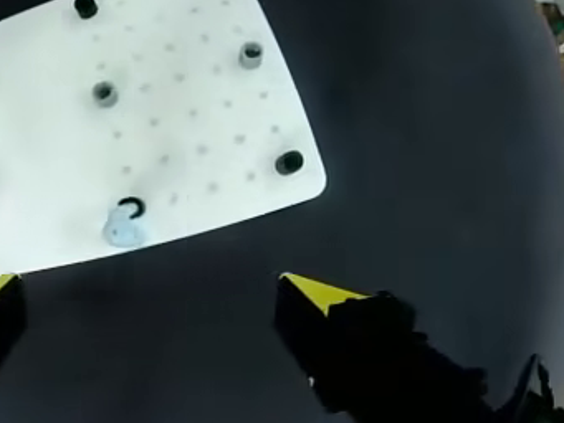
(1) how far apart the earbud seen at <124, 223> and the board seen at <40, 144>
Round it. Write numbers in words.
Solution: seven centimetres
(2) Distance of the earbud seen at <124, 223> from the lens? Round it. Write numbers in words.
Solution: thirteen centimetres
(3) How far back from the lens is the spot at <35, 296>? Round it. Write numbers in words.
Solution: fifteen centimetres
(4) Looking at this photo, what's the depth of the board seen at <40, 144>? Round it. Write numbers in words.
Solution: fifteen centimetres
